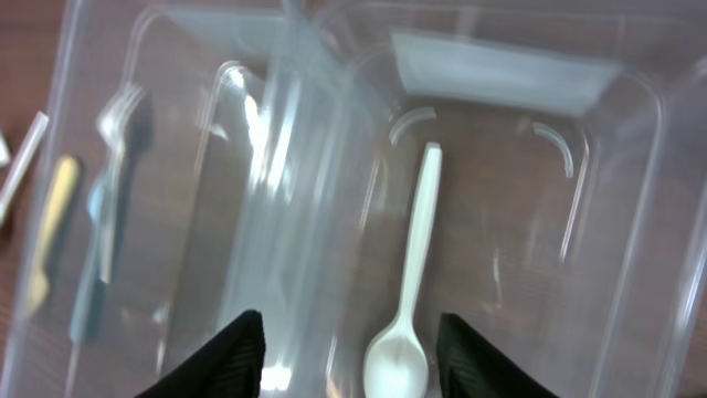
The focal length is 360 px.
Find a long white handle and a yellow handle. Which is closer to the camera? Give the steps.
Long white handle: pixel (428, 180), depth ≈ 21.1 cm
Yellow handle: pixel (67, 170), depth ≈ 31.3 cm
Comparison: 21.1 < 31.3
Closer: long white handle
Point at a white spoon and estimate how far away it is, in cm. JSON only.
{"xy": [396, 360], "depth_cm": 20.9}
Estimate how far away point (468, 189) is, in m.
0.206
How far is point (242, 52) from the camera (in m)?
0.259
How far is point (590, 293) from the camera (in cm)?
18.5
